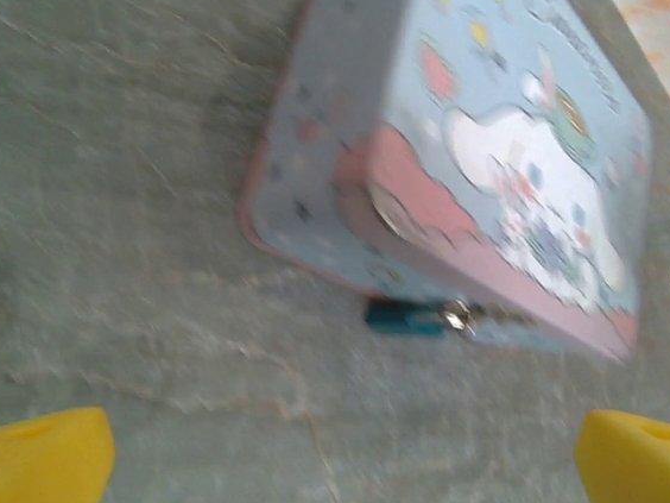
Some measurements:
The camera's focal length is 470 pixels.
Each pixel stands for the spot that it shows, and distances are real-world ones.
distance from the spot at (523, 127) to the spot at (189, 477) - 16.3 cm.
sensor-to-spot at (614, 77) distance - 21.2 cm.
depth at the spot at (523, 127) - 16.0 cm.
